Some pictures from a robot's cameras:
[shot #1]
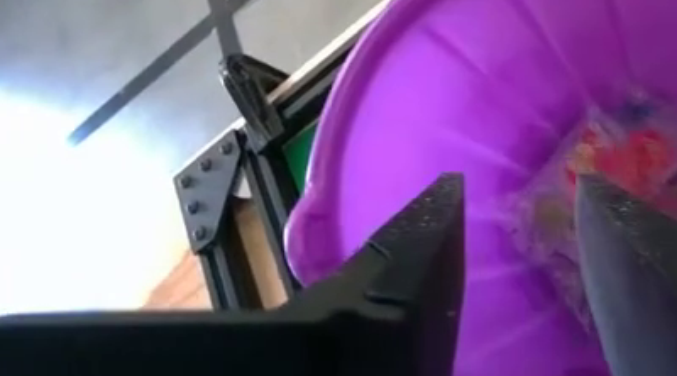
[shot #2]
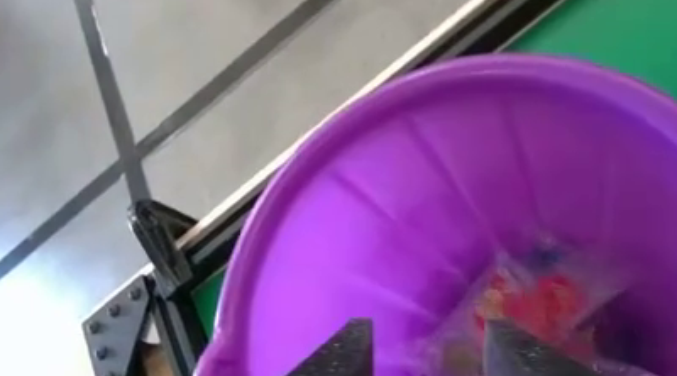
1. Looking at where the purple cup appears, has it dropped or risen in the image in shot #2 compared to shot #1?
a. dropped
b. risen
a.
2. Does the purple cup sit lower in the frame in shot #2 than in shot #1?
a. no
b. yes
b.
